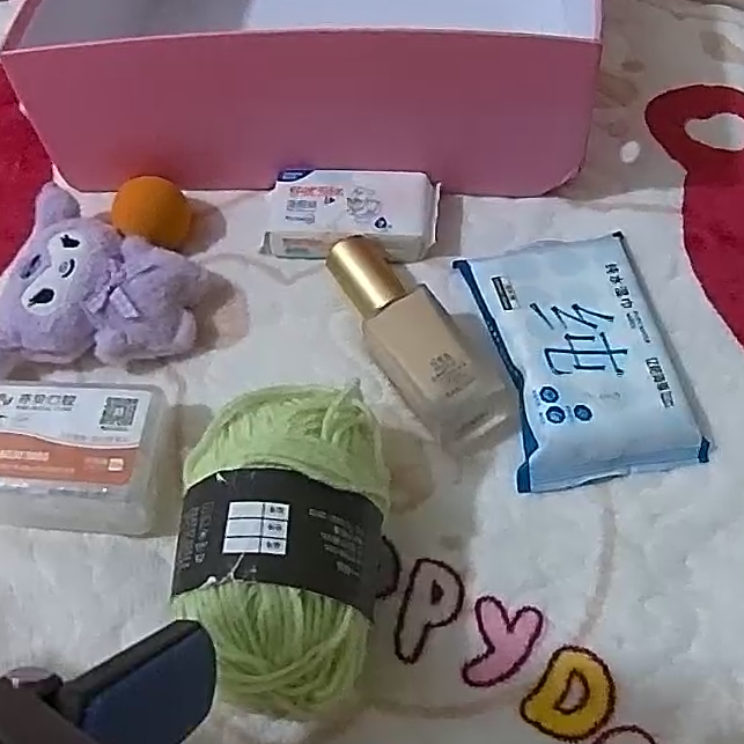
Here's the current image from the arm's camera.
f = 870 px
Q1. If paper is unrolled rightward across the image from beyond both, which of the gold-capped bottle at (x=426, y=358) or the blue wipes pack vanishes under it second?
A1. The blue wipes pack

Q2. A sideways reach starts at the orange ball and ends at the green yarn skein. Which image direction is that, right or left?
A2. Right

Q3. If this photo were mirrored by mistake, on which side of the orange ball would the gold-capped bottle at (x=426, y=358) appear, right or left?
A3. Left

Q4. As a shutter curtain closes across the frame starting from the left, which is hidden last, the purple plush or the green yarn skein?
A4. The green yarn skein

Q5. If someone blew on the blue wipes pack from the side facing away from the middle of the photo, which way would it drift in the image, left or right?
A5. Left

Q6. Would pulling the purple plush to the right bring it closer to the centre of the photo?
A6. Yes

